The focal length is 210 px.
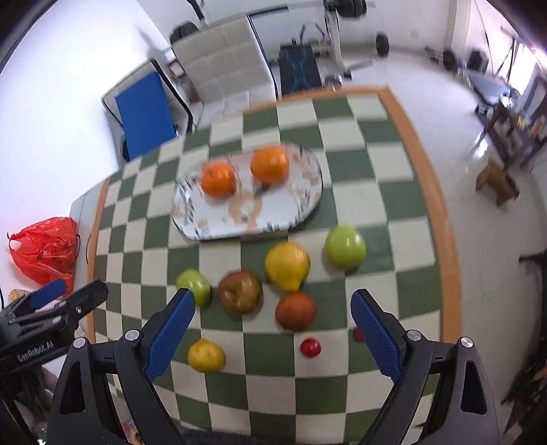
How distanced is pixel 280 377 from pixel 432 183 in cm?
41.2

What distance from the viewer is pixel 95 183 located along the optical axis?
2.509 ft

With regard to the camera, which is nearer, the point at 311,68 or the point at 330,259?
the point at 330,259

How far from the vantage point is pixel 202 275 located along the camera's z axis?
0.326 m

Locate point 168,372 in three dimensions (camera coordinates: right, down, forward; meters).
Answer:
(-0.205, 0.277, 0.313)

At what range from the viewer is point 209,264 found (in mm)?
352

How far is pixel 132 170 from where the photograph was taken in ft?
1.643

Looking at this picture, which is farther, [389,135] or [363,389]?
[389,135]

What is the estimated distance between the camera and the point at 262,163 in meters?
0.315

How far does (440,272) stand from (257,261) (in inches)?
11.86

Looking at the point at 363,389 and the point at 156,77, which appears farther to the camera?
the point at 156,77

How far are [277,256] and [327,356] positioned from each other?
0.169m

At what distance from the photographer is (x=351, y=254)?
0.259m

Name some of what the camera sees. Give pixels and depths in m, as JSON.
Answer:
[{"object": "large lemon", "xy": [288, 264], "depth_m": 0.262}, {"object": "brownish apple", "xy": [240, 291], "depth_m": 0.269}, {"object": "oval patterned plate", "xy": [290, 208], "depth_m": 0.332}, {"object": "small yellow fruit", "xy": [205, 355], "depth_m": 0.262}, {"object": "reddish fruit", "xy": [295, 311], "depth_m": 0.251}]

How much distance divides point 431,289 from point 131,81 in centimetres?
138.3

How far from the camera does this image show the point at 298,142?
1.232ft

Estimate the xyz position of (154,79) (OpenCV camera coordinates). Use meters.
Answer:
(-0.561, -0.731, 0.694)

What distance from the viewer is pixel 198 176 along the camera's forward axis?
1.290ft
